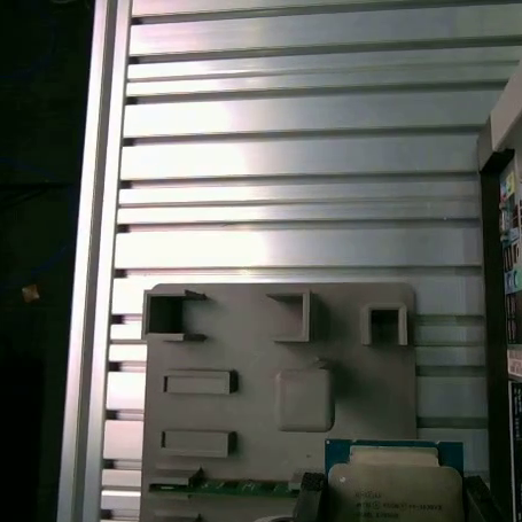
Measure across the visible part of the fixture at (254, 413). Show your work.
True span ~ 21.8 cm
Endpoints: (143, 413), (418, 413)
Span in the image = 418 - 143 = 275 px
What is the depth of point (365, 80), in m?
0.385
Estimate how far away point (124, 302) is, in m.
0.387
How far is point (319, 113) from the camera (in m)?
0.387
